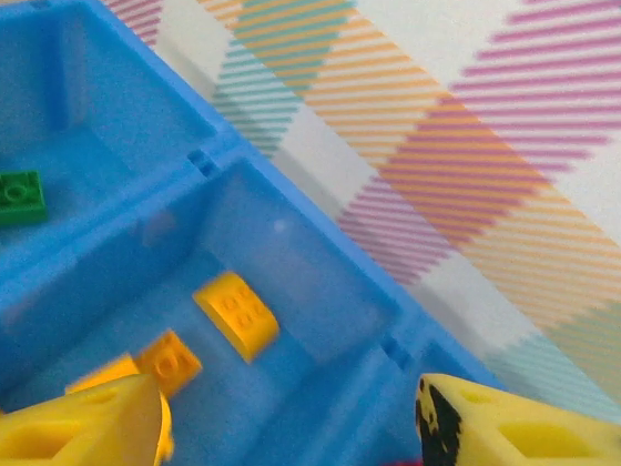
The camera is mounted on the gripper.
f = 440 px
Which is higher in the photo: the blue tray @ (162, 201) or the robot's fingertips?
the blue tray @ (162, 201)
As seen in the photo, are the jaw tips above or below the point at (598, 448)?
above
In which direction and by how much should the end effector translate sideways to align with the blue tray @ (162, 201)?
6.5cm left
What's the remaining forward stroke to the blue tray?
14.4cm
